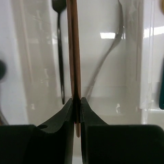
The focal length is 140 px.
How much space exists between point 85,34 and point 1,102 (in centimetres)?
21.8

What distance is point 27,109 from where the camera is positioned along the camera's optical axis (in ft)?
0.55

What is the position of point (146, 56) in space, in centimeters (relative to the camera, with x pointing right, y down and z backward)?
(6.0, -2.4, -12.4)

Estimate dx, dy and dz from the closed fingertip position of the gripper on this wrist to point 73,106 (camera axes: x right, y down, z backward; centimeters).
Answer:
(-0.3, 0.1, 3.2)

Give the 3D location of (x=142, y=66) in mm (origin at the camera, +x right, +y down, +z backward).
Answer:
(57, -15, -126)

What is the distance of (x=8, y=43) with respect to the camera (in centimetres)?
24.8

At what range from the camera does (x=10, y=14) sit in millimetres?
143

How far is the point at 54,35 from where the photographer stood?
8.94 inches

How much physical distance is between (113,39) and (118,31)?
0.046ft

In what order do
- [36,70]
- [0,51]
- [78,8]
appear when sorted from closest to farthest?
1. [36,70]
2. [78,8]
3. [0,51]

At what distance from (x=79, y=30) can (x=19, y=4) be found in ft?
0.31

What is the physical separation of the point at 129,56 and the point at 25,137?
0.19 meters

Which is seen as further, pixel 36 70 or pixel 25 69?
pixel 36 70

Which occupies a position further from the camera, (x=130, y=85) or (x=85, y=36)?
(x=85, y=36)

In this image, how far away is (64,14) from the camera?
0.22m

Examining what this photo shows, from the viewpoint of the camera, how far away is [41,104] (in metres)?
0.20

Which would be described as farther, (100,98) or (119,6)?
(100,98)

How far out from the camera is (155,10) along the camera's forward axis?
0.633ft

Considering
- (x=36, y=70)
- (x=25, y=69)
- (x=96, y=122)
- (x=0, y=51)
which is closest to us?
(x=96, y=122)

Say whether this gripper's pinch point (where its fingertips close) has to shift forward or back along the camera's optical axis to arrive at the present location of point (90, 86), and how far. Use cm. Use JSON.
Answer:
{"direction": "forward", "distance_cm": 8.5}

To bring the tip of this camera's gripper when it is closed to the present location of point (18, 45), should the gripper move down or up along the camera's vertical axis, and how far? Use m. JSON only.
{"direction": "up", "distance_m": 0.061}

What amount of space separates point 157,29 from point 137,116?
13.7cm

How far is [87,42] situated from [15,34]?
11.0 centimetres

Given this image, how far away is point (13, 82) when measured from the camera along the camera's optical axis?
0.26m

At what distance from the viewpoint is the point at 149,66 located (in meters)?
0.13

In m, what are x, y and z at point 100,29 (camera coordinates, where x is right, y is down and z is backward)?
(0.029, -0.081, -0.211)

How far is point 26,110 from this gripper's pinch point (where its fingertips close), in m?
0.07
